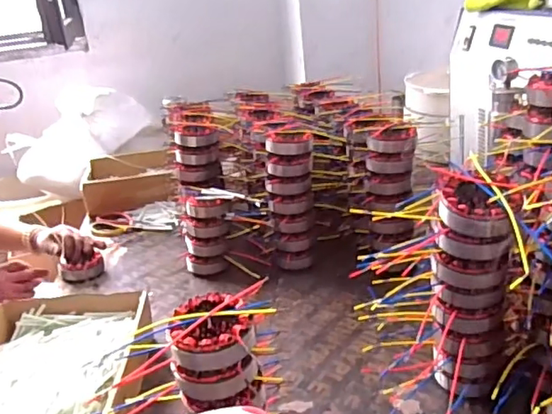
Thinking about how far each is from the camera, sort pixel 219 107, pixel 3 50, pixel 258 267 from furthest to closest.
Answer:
pixel 3 50, pixel 219 107, pixel 258 267

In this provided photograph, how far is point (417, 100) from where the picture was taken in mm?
1448

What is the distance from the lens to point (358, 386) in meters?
0.774

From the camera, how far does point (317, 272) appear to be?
3.461ft

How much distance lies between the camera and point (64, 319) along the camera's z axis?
89.0 centimetres

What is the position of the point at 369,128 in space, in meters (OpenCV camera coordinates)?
(0.163, -0.136, 0.972)

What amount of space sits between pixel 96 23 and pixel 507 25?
4.800 feet

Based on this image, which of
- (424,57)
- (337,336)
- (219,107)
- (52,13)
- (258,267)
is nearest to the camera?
(337,336)

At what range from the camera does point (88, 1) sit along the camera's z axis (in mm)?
1928

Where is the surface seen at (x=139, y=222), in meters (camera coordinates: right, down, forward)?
(-0.326, 0.036, 1.329)

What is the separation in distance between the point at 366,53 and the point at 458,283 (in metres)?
1.190

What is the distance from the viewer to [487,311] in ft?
2.175

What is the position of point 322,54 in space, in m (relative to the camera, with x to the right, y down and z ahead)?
(0.140, -0.465, 1.699)

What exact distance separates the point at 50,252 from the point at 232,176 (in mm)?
421

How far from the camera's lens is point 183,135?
43.48 inches

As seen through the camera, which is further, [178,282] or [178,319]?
[178,282]

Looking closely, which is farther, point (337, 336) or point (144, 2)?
point (144, 2)

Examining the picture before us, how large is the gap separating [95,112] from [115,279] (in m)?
0.744

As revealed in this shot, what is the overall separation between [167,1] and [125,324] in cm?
149.9

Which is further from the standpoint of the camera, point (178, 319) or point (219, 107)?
point (219, 107)

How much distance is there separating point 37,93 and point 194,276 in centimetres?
125.0

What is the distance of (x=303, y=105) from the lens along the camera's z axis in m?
1.271

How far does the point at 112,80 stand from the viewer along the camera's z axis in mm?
2092
